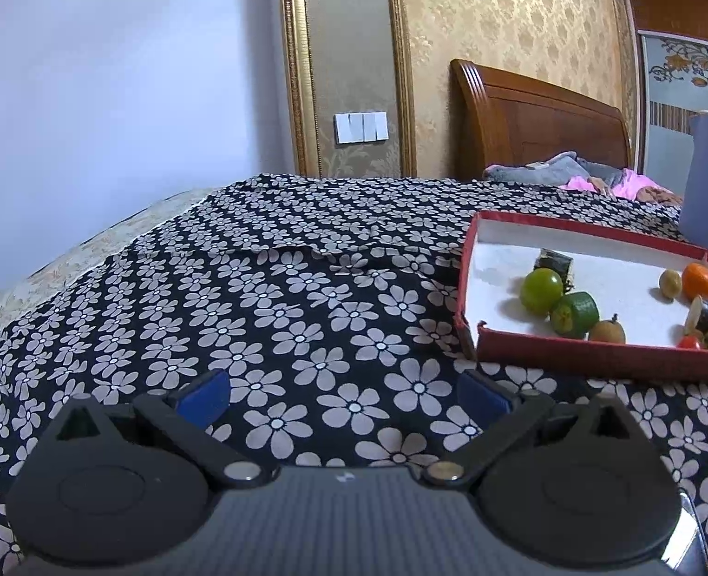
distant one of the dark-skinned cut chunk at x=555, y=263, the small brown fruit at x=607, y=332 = dark-skinned cut chunk
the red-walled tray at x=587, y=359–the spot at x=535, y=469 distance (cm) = 14.6
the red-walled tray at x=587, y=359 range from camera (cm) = 16.4
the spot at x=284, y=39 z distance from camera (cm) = 73.5
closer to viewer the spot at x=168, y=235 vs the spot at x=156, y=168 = spot at x=168, y=235
